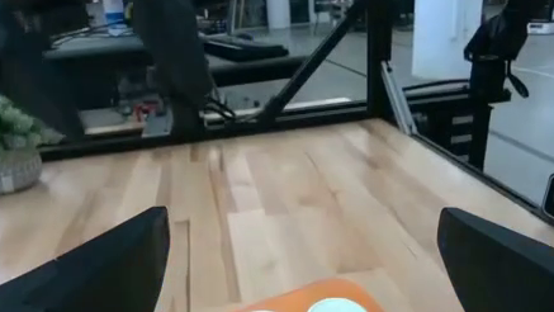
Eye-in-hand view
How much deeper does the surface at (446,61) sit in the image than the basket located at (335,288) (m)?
3.29 meters

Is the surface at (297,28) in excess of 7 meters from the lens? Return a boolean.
false

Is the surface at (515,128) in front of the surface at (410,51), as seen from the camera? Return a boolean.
true

